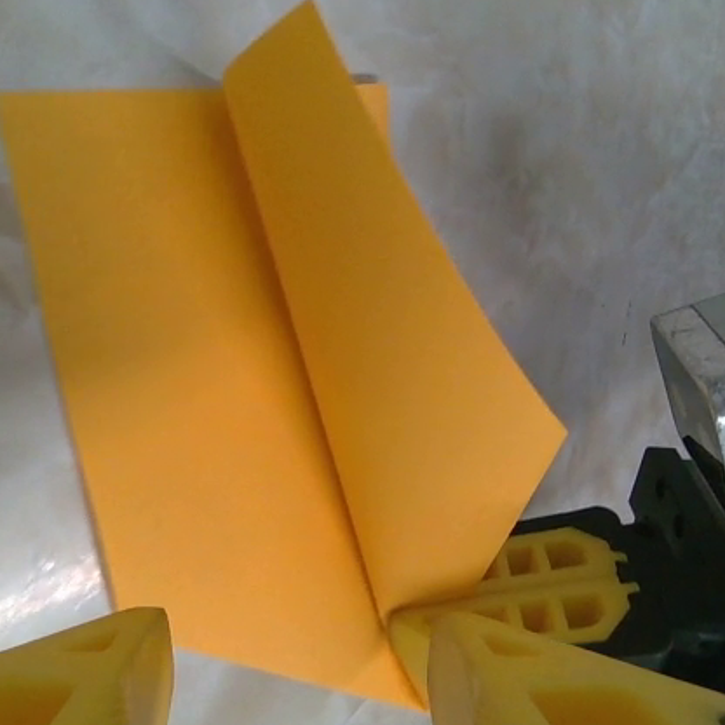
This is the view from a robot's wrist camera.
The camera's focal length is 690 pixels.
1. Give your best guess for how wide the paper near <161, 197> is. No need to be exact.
8 cm
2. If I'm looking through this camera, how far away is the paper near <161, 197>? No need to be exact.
13 cm
